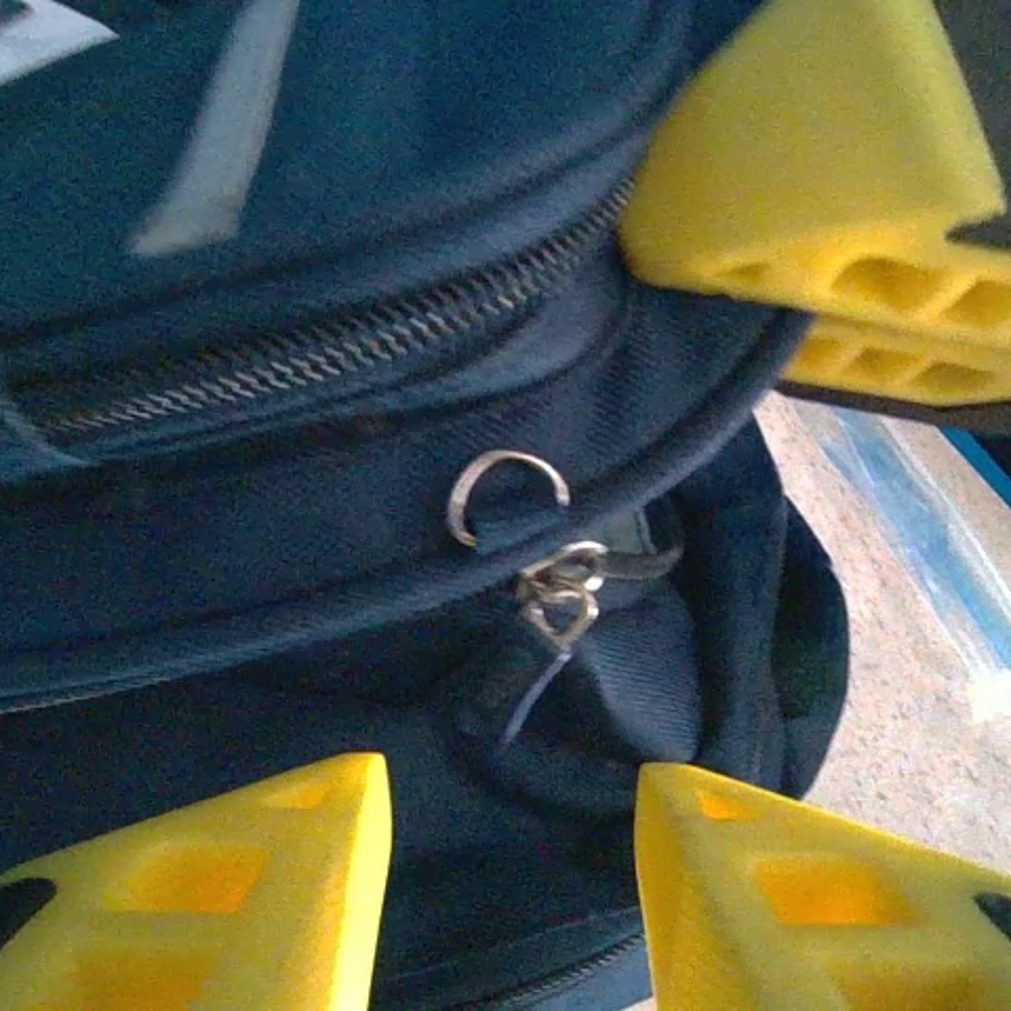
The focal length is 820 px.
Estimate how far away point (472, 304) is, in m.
0.08
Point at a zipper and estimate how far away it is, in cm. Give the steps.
Location: (194, 390)
Opposite edges: (41, 435), (601, 248)
Span in pixels = sqrt((601 - 41)^2 + (435 - 248)^2) = 590 px
Physical span ≈ 6.0 cm
Depth = focal length * physical span / span in pixels = 820 * 6.0 / 590 = 8.3 cm
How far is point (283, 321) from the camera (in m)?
0.07
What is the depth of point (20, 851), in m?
0.13
